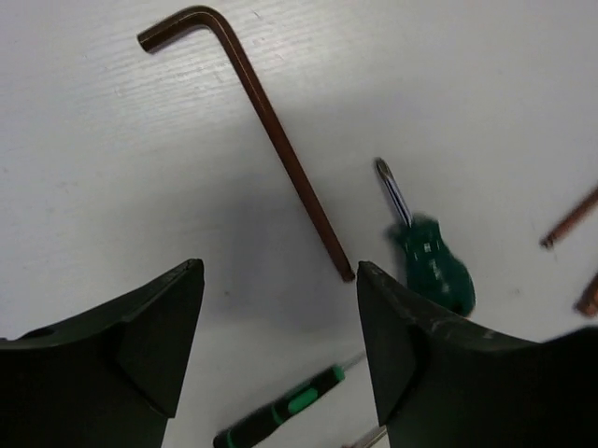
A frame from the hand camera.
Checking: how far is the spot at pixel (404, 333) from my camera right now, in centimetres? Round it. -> about 8 centimetres
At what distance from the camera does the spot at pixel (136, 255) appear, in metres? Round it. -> about 0.20 metres
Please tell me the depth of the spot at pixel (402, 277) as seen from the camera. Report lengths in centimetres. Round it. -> about 22 centimetres
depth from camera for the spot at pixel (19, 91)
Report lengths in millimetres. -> about 169 millimetres
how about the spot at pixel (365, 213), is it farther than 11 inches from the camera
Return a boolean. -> false
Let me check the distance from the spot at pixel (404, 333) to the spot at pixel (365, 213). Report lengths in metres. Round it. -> about 0.12 metres
